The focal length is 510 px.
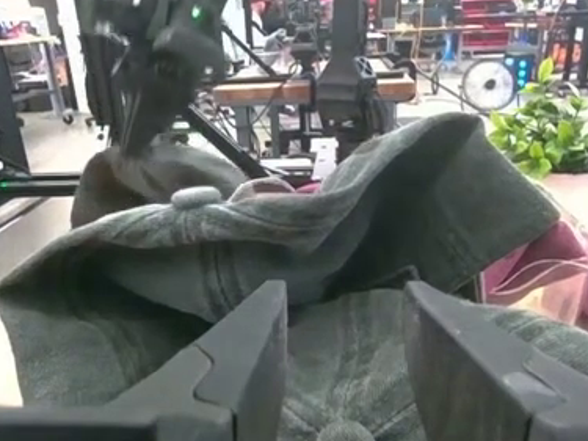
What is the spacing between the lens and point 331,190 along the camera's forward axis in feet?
0.555

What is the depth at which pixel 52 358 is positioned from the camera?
18.0 centimetres

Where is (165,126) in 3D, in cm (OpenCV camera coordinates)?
(-11.3, -8.3, 44.8)

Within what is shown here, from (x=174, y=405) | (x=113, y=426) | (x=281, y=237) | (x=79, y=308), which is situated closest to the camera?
(x=113, y=426)

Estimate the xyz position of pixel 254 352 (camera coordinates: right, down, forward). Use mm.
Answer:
(-6, 19, 71)

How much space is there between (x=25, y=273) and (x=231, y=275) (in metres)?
0.079

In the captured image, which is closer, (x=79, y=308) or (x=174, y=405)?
(x=174, y=405)

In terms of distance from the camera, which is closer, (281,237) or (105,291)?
(281,237)

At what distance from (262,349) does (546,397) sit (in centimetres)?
3.7

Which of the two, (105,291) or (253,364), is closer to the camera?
(253,364)

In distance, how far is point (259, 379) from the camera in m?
0.072

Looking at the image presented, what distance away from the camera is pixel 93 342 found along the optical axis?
18.6 cm

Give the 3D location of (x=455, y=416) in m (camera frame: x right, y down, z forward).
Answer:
(0.025, 0.030, 0.078)

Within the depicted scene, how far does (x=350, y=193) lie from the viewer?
0.545 feet

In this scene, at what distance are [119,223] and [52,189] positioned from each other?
29.89 inches

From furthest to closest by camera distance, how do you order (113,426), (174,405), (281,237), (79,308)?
(79,308) → (281,237) → (174,405) → (113,426)

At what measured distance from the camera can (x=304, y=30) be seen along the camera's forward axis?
2.214 meters

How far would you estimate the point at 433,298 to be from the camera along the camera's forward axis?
0.094m

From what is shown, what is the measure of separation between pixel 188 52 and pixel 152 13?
65mm

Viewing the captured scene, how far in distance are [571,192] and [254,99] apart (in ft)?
5.654

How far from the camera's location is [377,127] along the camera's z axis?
0.716 metres

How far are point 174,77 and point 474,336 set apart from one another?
1.302 feet

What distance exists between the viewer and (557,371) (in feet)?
0.219
